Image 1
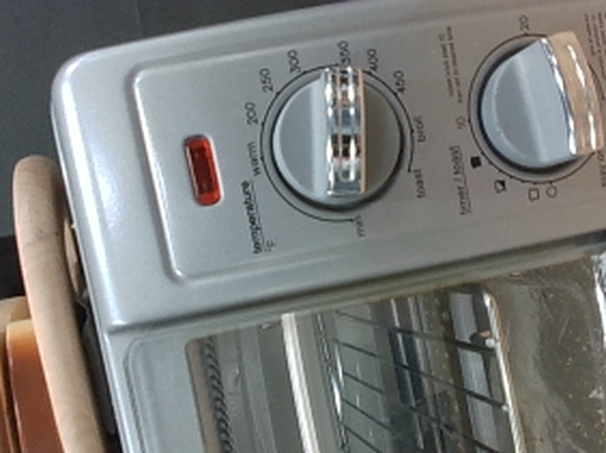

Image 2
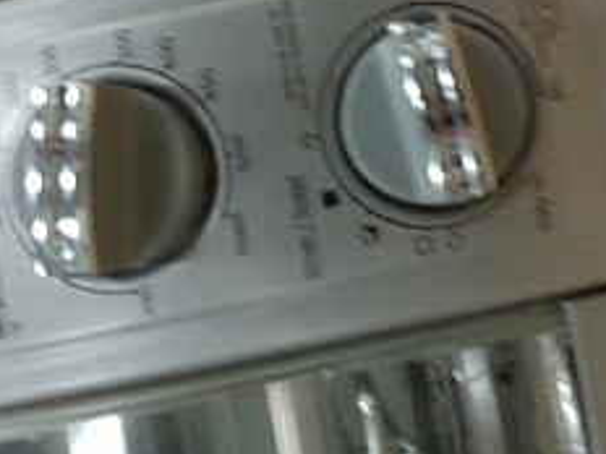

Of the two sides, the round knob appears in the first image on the right.
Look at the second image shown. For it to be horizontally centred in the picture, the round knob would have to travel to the right.
